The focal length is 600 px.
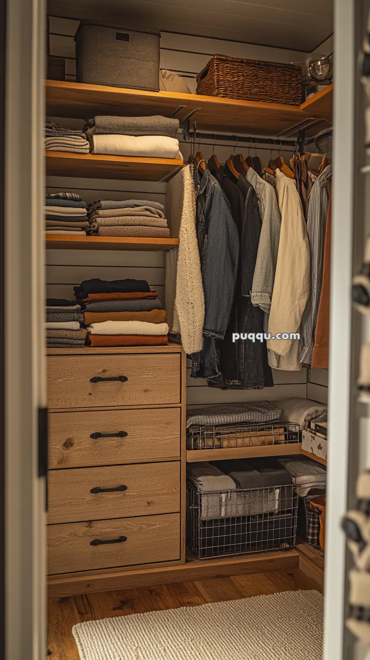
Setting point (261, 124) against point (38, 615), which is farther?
point (261, 124)

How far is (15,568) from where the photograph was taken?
1.05 meters

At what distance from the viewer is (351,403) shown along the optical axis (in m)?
1.07

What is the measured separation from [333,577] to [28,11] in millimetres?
1155

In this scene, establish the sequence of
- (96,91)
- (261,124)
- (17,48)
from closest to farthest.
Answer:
(17,48), (96,91), (261,124)

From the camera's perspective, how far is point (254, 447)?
297 cm

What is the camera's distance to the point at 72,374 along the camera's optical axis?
2619 mm

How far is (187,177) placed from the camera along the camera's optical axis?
2.79 metres

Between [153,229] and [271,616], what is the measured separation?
5.74 feet

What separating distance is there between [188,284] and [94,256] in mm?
635

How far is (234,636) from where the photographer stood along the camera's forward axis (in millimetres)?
2326

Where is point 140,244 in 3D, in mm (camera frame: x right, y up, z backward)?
(-208, 399, -2805)

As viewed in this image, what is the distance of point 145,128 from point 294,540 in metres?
2.13

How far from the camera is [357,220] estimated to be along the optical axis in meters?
1.06

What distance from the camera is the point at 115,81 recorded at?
8.75ft

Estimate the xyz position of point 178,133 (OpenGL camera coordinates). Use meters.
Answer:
(-0.03, 1.06, -3.25)

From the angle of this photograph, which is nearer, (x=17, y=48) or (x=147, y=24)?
(x=17, y=48)

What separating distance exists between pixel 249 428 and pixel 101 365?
0.85 metres

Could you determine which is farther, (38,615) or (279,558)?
(279,558)

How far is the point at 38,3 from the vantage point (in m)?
1.08

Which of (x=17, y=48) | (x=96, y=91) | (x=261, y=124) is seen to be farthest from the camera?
(x=261, y=124)

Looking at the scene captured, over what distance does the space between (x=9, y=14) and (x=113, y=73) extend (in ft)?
5.69

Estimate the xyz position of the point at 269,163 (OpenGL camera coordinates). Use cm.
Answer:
(45, 89, -320)
